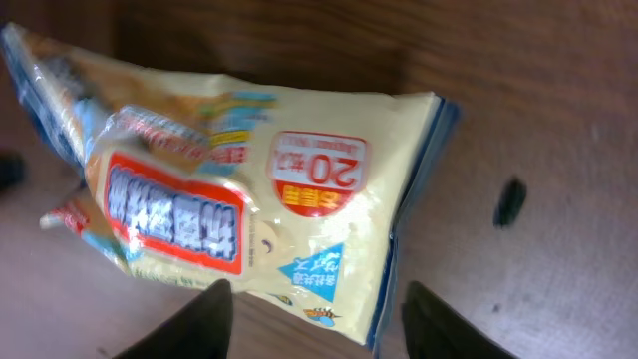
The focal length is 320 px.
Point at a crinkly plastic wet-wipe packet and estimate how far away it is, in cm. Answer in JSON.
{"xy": [253, 179], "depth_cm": 12.7}
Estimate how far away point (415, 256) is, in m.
0.166
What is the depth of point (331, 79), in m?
0.155
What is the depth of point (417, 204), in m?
0.158
